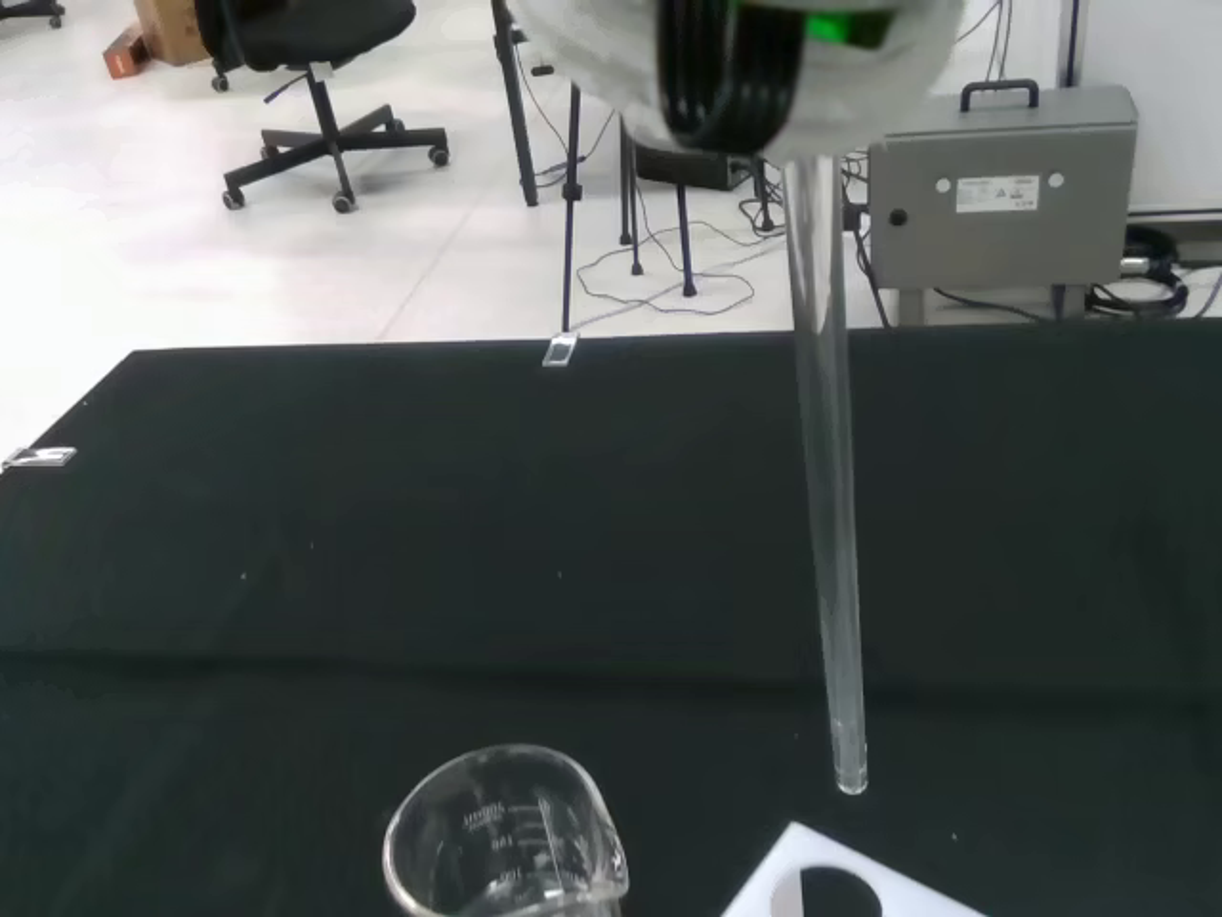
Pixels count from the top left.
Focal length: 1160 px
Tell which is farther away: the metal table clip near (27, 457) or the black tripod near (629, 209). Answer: the black tripod
